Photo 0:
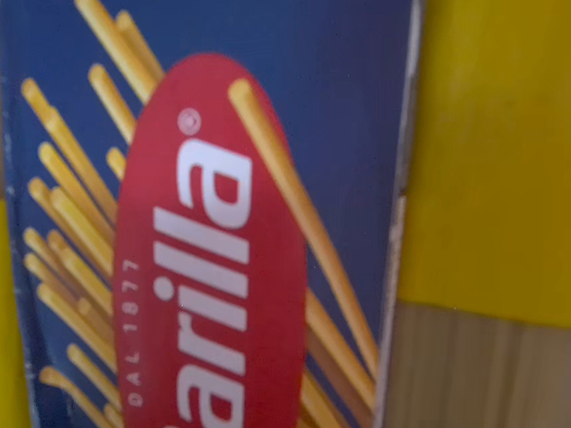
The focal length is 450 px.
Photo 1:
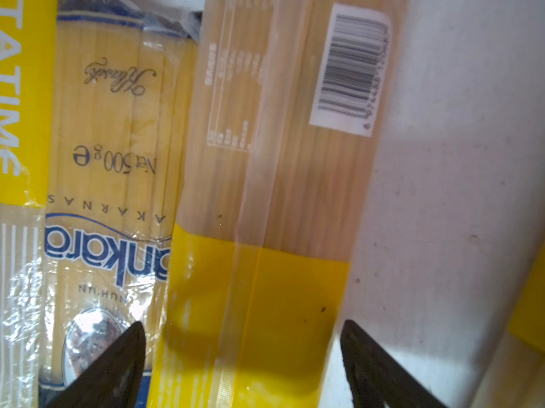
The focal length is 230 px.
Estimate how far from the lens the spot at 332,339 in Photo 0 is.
2.9 inches
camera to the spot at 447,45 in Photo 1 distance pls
4.3 inches
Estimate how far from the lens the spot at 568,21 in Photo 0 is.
3.2 inches
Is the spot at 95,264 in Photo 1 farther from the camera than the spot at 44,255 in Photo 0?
Yes
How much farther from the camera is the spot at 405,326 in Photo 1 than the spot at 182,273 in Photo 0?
1.9 inches
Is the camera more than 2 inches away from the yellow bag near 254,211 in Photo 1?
Yes
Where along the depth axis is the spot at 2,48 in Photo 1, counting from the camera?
3.8 inches
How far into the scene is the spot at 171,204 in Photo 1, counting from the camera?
4.1 inches
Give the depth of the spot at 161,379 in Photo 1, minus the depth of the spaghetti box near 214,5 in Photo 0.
1.2 inches
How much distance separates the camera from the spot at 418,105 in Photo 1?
4.4 inches
